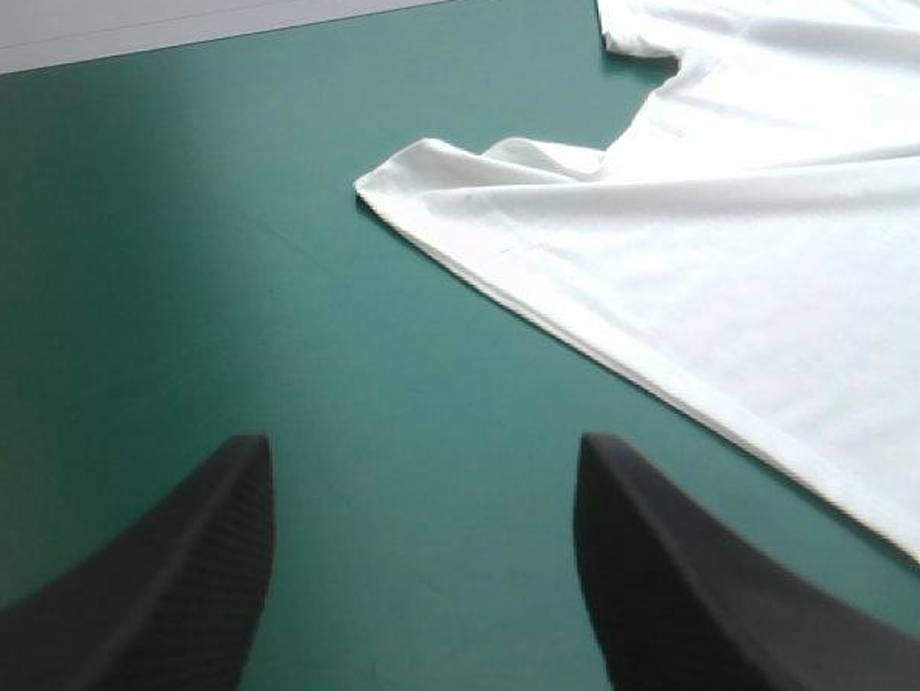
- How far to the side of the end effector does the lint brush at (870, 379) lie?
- Can't see any lint brush
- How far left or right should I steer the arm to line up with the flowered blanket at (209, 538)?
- No flowered blanket visible
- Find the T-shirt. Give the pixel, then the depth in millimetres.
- (736, 262), 472 millimeters
